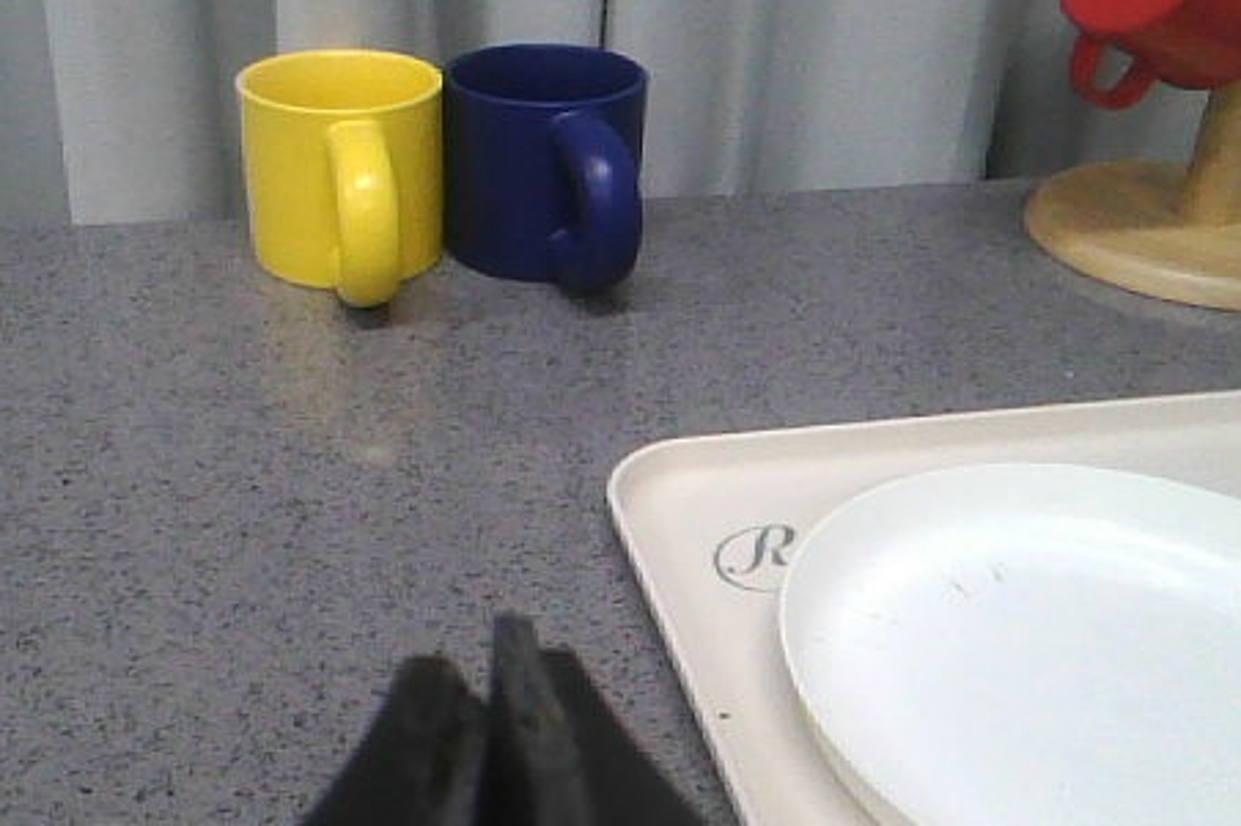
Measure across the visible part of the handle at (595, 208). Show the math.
Real span ≈ 6.9 cm
Opposite edges: (594, 289), (598, 119)
Span in pixels = √((598 - 594)² + (289 - 119)²) = 170 px
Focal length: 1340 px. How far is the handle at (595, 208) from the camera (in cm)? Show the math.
Depth = focal length × real span / span in pixels = 1340 × 6.9 / 170 = 54.4 cm
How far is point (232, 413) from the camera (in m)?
0.495
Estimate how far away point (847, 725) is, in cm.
35.3
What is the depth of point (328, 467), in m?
0.463
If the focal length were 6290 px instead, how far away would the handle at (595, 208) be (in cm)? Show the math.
Depth = focal length × real span / span in pixels = 6290 × 6.9 / 170 = 255.3 cm
